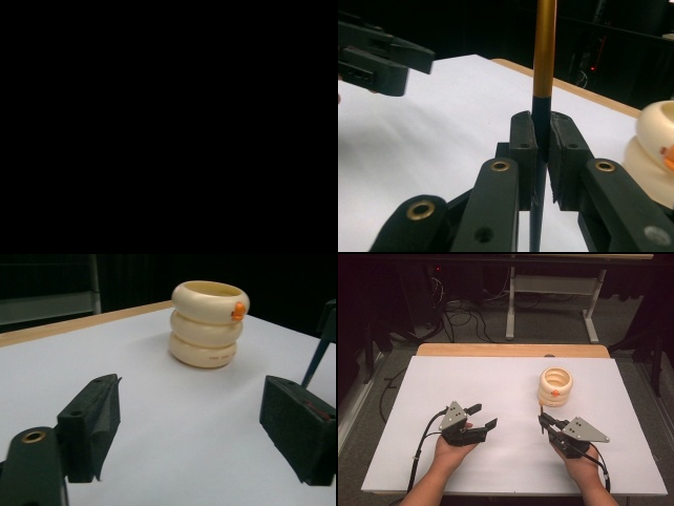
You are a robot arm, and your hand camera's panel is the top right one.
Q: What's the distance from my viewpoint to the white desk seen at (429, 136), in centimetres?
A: Somewhere near 29.9 centimetres.
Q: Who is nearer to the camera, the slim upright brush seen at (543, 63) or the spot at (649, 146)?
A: It looks like the slim upright brush seen at (543, 63) is nearer.
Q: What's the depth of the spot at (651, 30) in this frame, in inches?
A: Depth: 53.3 inches.
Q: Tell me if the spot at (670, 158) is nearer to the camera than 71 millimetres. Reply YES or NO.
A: NO
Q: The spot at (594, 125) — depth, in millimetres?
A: I'd say 358 millimetres.
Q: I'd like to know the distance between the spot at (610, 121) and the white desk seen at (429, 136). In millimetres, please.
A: roughly 284 millimetres
